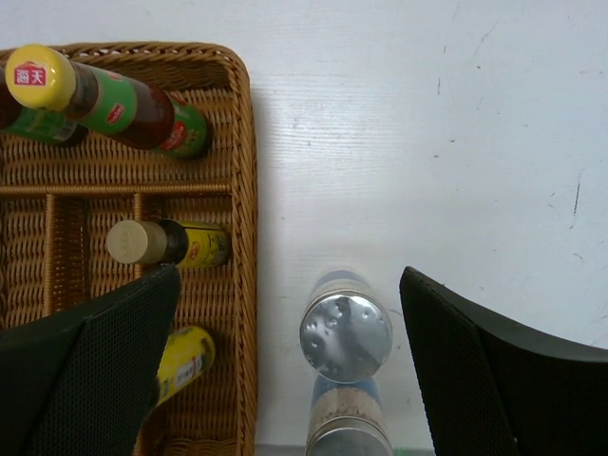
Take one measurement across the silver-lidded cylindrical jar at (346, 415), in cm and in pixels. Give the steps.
Physical size ≈ 5.1 cm
Opposite edges: (311, 415), (382, 415)
Apparent size = 382 − 311 = 71 px
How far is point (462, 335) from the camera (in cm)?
9.0
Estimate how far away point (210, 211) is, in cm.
38.3
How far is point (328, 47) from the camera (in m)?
0.377
